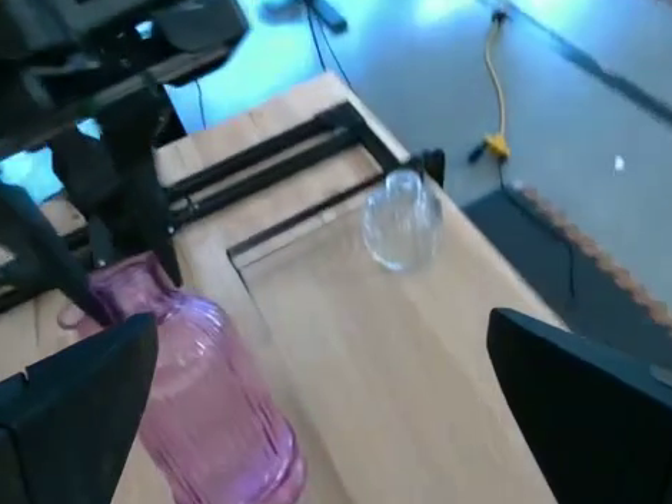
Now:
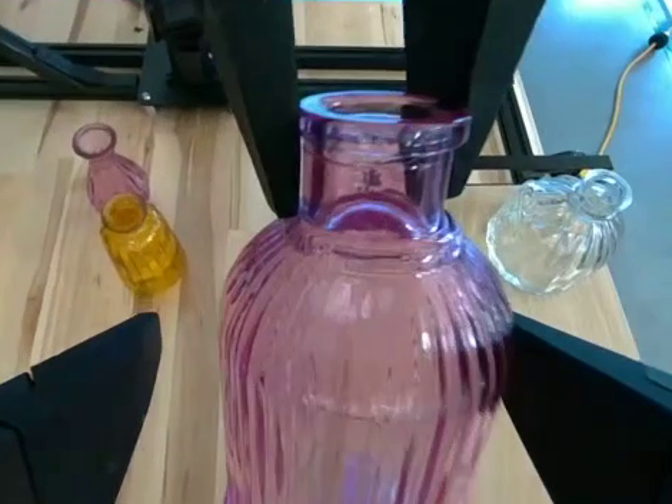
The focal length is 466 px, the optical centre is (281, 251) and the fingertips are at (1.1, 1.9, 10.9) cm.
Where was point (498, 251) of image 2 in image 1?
[378, 252]
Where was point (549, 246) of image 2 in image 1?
[401, 233]
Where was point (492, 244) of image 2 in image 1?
[372, 250]
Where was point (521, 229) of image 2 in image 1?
[380, 231]
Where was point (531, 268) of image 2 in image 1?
[405, 251]
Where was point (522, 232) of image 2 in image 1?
[382, 232]
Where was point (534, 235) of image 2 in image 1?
[389, 231]
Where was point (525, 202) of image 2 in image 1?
[366, 216]
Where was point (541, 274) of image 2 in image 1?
[414, 252]
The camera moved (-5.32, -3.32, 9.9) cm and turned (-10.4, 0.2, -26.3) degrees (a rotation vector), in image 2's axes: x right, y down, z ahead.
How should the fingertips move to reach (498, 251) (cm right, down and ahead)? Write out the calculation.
Same point in image 1: (378, 252)
Lens distortion: small
With the camera's turn undone = (378, 252) rotated by (10.4, -0.2, 26.3) degrees = (386, 213)
Parallax in x = 386 - 498 = -112 px
Pixels from centre = 386 - 281 = 105 px
Depth = (focal length * move right - pixels from centre * move ahead) / parallax = (466 * (-5.32) - 105 * 9.9) / (-112) = (-2479.12 - 1039.5) / (-112) = -3518.62 / (-112) = 31.4 cm
Right of the camera = (x - centre x) * depth / focal length = (498 - 281) * 31.4 / 466 = 14.6 cm
Down from the camera = (y - centre y) * depth / focal length = (251 - 251) * 31.4 / 466 = 0.0 cm
Offset = (right, down, depth) - fingertips = (14.6, 0.0, 31.4) - (1.1, 1.9, 10.9) = (13.5, -1.9, 20.5) cm
Between the fingers? no
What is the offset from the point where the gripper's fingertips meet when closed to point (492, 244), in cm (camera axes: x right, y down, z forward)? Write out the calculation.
Same point in image 1: (372, 250)
Lens distortion: small
With the camera's turn undone = (372, 250) rotated by (10.4, -0.2, 26.3) degrees = (381, 208)
Parallax in x = 381 - 492 = -111 px
Pixels from centre = 381 - 281 = 100 px
Depth = (focal length * move right - pixels from centre * move ahead) / parallax = (466 * (-5.32) - 100 * 9.9) / (-111) = (-2479.12 - 990) / (-111) = -3469.12 / (-111) = 31.3 cm
Right of the camera = (x - centre x) * depth / focal length = (492 - 281) * 31.3 / 466 = 14.2 cm
Down from the camera = (y - centre y) * depth / focal length = (244 - 251) * 31.3 / 466 = -0.5 cm
Offset = (right, down, depth) - fingertips = (14.2, -0.5, 31.3) - (1.1, 1.9, 10.9) = (13.1, -2.4, 20.4) cm
Between the fingers? no
